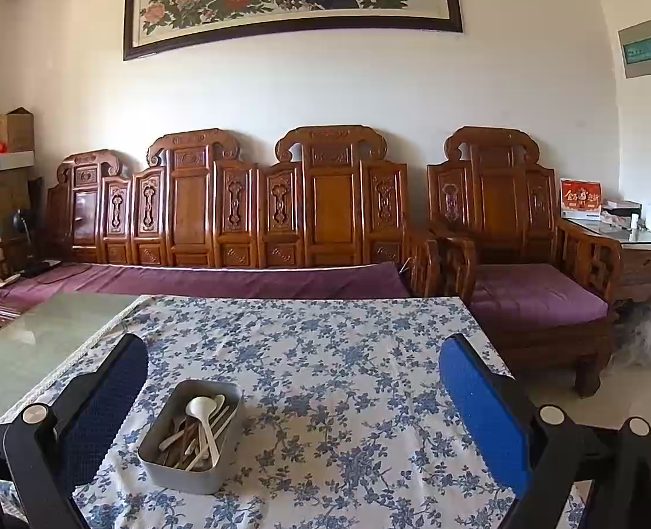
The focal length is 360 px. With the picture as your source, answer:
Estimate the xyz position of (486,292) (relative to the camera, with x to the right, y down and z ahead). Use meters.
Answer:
(0.592, 0.108, 1.231)

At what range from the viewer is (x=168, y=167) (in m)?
1.686

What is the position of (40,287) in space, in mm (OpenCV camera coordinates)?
(-1374, 139, 1350)

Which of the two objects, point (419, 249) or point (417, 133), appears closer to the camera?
point (419, 249)

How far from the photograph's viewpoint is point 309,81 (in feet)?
5.178

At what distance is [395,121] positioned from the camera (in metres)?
1.611

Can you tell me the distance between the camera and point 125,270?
163.1cm

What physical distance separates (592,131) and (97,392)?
7.417ft

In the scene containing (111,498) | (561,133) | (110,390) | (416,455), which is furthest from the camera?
(561,133)

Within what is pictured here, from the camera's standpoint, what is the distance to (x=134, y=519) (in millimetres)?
341

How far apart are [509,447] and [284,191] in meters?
1.653

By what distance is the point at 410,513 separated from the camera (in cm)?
38.2

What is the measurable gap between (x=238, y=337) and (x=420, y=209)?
118.6 cm

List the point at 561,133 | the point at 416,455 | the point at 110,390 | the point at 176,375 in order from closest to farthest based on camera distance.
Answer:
the point at 110,390, the point at 416,455, the point at 176,375, the point at 561,133

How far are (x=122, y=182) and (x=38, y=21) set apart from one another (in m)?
1.491

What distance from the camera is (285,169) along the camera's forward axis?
1656 millimetres

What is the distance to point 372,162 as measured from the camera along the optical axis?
63.61 inches

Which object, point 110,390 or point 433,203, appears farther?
point 433,203

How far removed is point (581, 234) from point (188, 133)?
6.386 ft

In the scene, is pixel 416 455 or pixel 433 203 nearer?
pixel 416 455

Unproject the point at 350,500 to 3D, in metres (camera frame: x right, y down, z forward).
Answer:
(0.040, 0.320, 0.414)

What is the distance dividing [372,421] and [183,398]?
331 mm

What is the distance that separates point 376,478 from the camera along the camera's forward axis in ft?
1.471
